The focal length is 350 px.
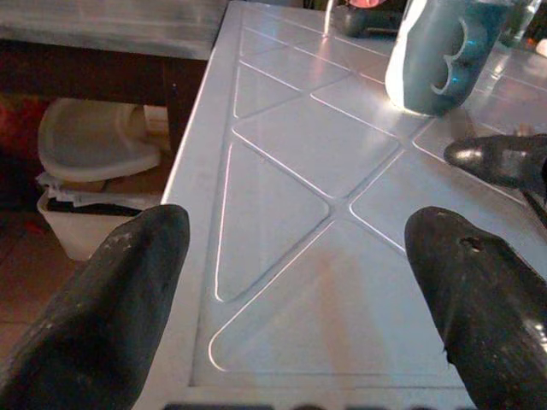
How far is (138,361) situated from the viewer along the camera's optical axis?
0.221 feet

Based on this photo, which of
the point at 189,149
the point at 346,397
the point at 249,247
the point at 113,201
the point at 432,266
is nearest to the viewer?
the point at 432,266

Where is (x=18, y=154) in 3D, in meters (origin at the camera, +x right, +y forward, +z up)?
(-0.650, 0.872, 0.126)

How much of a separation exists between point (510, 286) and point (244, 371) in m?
0.082

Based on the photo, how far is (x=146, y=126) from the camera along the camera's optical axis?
88.9cm

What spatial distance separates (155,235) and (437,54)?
26.0cm

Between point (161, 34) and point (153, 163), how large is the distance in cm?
50.7

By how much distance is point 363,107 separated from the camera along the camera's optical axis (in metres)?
0.302

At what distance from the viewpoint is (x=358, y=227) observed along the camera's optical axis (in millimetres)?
180

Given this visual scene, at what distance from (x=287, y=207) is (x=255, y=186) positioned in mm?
23

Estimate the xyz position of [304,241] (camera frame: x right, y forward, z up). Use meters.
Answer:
(0.013, 0.165, -0.018)

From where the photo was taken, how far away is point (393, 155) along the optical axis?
0.805ft

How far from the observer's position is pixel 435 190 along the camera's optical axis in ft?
0.715

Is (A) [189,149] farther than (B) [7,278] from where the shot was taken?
No

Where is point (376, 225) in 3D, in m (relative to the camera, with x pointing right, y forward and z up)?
(0.053, 0.184, -0.011)

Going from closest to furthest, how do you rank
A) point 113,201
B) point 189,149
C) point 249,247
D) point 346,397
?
point 346,397, point 249,247, point 189,149, point 113,201

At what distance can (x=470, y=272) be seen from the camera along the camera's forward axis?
71mm

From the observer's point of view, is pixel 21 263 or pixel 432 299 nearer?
pixel 432 299

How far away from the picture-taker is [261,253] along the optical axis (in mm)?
156

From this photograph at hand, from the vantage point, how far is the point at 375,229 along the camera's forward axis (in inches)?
7.12

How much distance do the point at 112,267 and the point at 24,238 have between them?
1.067 meters

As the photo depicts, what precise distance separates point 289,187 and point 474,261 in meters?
0.133

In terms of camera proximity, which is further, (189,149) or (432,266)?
(189,149)
